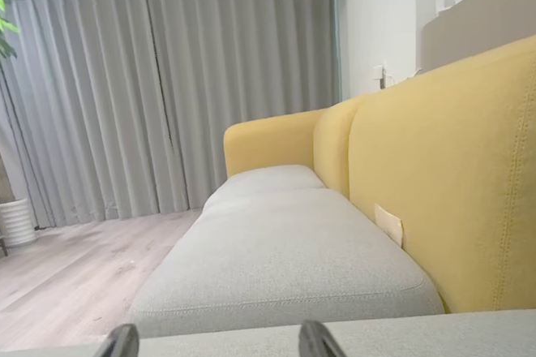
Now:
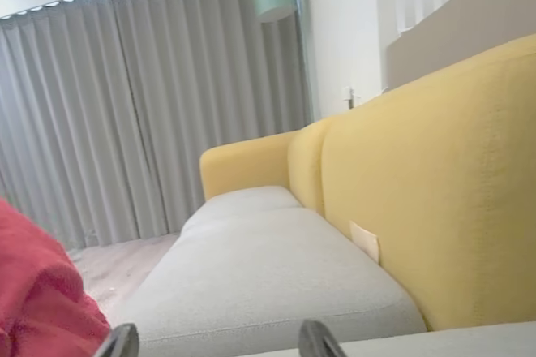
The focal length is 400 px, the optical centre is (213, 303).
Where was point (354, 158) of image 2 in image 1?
[383, 140]
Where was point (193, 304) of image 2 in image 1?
[217, 278]
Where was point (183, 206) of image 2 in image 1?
[205, 182]
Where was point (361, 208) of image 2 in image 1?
[386, 191]
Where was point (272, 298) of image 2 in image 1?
[295, 276]
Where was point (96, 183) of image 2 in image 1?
[118, 156]
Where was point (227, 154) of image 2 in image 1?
[252, 131]
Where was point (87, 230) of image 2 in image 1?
[107, 203]
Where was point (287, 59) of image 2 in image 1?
[318, 34]
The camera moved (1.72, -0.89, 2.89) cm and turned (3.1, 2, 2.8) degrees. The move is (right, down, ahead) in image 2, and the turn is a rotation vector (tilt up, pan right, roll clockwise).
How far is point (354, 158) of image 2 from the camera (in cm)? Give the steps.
In image 1: (383, 140)
Lens distortion: small
Without the rotation = (383, 140) rotated by (-3.1, -2, -2.8) degrees = (356, 159)
Parallax in x = 356 − 354 = 2 px, too small to triangulate
Depth by eye ≈ 104.3 cm
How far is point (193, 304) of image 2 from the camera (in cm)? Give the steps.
In image 1: (217, 278)
Lens distortion: small
Without the rotation = (217, 278) rotated by (-3.1, -2, -2.8) degrees = (202, 300)
Parallax in x = 202 − 193 = 9 px, too small to triangulate
Depth by eye ≈ 72.1 cm
